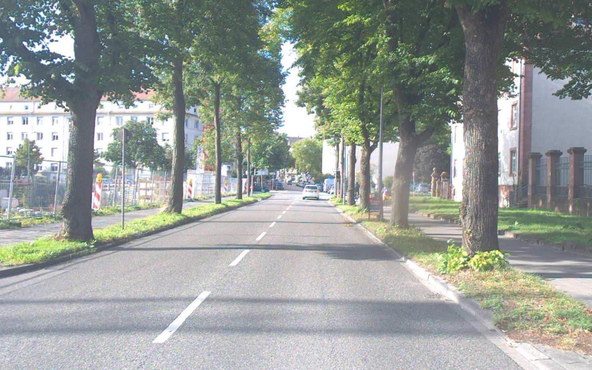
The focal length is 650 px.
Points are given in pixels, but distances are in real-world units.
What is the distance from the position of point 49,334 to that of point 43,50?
9.35 m

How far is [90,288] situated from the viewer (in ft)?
32.2

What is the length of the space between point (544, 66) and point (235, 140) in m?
31.7

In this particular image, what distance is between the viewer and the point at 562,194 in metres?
38.8

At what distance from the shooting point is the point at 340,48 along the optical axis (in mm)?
29563

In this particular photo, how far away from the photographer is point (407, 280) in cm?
1090

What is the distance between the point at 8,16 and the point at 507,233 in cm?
1508

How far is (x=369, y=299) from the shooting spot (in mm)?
9057

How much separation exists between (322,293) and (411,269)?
3.61m

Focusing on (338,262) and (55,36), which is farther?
(55,36)

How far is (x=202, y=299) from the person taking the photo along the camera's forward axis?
8.72 metres

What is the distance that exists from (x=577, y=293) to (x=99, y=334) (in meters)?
6.60

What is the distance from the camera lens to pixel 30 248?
46.2 ft

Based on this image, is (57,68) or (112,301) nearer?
(112,301)

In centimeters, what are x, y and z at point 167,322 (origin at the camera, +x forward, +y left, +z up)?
(727, 142, -145)

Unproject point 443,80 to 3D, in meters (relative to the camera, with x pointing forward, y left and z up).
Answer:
(19.54, -4.50, 3.05)

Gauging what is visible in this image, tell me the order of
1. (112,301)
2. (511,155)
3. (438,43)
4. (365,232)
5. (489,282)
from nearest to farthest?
(112,301) → (489,282) → (438,43) → (365,232) → (511,155)

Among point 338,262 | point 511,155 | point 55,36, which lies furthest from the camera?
point 511,155

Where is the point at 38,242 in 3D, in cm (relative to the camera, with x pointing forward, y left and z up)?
(1576, 609, -131)

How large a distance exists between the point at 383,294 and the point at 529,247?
8376mm

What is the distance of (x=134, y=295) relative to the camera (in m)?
9.16

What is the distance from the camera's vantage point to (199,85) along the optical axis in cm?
3776
